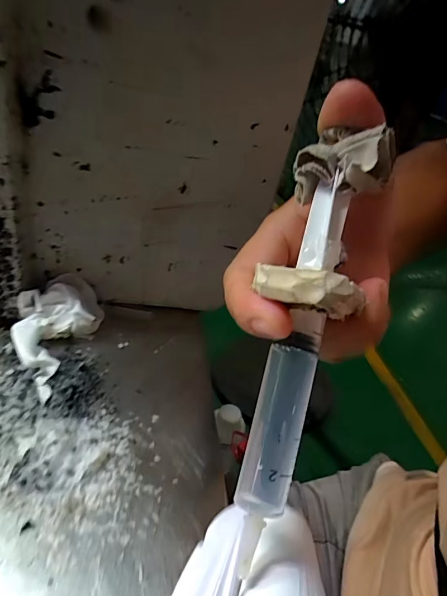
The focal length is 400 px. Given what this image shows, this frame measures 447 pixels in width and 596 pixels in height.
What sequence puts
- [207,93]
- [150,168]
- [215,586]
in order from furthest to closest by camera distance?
[207,93] > [150,168] > [215,586]

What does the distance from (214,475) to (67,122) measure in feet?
0.867

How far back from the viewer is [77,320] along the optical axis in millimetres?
330

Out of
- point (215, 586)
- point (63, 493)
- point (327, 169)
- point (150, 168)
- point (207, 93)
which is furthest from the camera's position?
point (207, 93)

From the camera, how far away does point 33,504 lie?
229mm

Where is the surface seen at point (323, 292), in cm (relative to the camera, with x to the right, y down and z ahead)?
(3.0, -0.2, 12.1)

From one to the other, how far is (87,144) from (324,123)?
20.4 cm

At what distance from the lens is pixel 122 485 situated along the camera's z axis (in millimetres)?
250

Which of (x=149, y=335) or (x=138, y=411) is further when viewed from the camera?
(x=149, y=335)

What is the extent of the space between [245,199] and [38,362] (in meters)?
0.205

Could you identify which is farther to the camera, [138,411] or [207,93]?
[207,93]

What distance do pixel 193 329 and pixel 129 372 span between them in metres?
0.084

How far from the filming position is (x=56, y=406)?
0.280 m

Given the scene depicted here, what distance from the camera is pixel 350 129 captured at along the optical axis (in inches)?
5.91

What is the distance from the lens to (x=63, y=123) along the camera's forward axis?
0.288 meters

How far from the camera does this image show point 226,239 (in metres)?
0.361

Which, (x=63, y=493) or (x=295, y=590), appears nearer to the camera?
(x=295, y=590)

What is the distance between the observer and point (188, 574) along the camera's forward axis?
133 mm

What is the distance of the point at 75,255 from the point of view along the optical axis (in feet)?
1.150

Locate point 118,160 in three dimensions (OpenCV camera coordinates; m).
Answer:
(-0.080, -0.105, 0.308)

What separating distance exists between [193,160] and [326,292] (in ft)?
0.753

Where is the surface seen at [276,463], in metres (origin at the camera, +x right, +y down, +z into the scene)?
(0.017, 0.053, 0.129)
